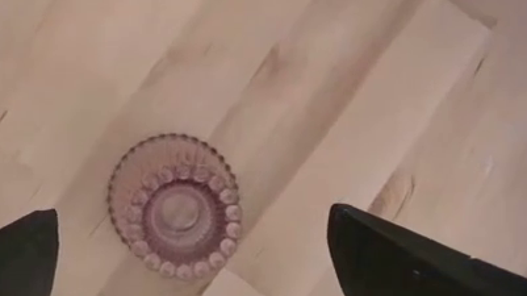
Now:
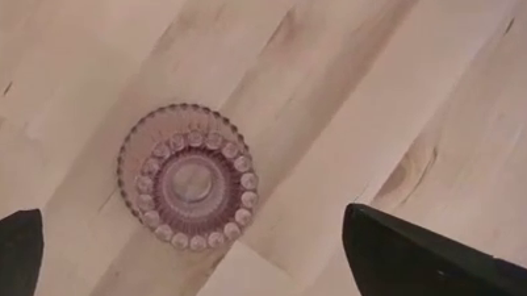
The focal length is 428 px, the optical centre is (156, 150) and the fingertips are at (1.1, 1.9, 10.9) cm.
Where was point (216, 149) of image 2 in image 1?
[202, 182]
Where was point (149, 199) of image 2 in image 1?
[138, 228]
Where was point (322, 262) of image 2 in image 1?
[306, 288]
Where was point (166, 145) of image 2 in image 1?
[155, 177]
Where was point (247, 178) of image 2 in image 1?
[232, 210]
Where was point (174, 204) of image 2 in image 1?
[162, 234]
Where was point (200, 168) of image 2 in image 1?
[187, 199]
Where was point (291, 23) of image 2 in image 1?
[274, 59]
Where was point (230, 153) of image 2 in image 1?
[216, 185]
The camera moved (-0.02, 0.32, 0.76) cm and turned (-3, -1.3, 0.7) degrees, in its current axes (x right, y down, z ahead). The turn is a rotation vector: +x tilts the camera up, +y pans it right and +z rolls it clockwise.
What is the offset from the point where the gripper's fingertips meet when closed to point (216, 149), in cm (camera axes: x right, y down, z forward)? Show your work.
Same point in image 1: (202, 182)
Lens distortion: small
Corrected for the turn = (202, 182) rotated by (3, 1.3, -0.7) degrees = (212, 159)
Shift in y = 159 - 149 = 10 px
Pixels from centre = 159 - 150 = 9 px
Depth = (focal length × move down - pixels from centre × move ahead) / shift = (428 × 0.32 - 9 × 0.76) / 10 = (136.96 - 6.84) / 10 = 130.12 / 10 = 13.0 cm
Right of the camera = (x - centre x) × depth / focal length = (216 - 156) × 13.0 / 428 = 1.8 cm
Down from the camera = (y - centre y) × depth / focal length = (149 - 150) × 13.0 / 428 = 0.0 cm
From the fingertips = (right, down, depth) - fingertips = (1.8, 0.0, 13.0) - (1.1, 1.9, 10.9) = (0.7, -1.9, 2.1) cm
Would the fingertips close on that exact spot? no
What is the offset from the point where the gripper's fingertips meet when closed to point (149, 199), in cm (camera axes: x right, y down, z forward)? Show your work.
Same point in image 1: (138, 228)
Lens distortion: small
Corrected for the turn = (138, 228) rotated by (3, 1.3, -0.7) degrees = (149, 205)
Shift in y = 205 - 199 = 6 px, too small to triangulate
Depth by eye ≈ 13.7 cm
Right of the camera = (x - centre x) × depth / focal length = (149 - 156) × 13.7 / 428 = -0.2 cm
Down from the camera = (y - centre y) × depth / focal length = (199 - 150) × 13.7 / 428 = 1.6 cm
From the fingertips = (right, down, depth) - fingertips = (-0.2, 1.6, 13.7) - (1.1, 1.9, 10.9) = (-1.3, -0.3, 2.8) cm
Would the fingertips close on that exact spot? no
